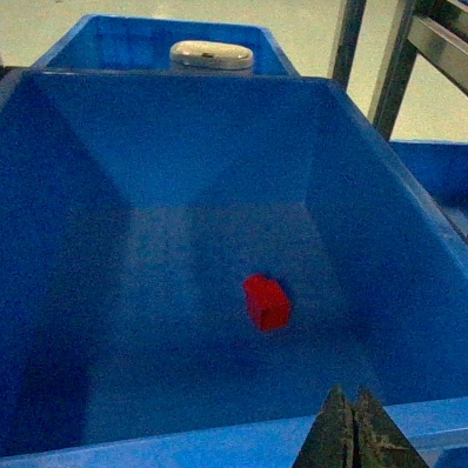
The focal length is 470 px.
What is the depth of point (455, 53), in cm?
73.0
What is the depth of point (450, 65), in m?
0.746
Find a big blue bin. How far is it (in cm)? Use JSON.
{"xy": [75, 323], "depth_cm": 46.2}
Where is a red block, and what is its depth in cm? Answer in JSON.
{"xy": [268, 305], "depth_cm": 45.2}
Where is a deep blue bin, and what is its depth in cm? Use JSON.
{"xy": [101, 41], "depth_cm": 83.2}
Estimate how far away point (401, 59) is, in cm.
90.4
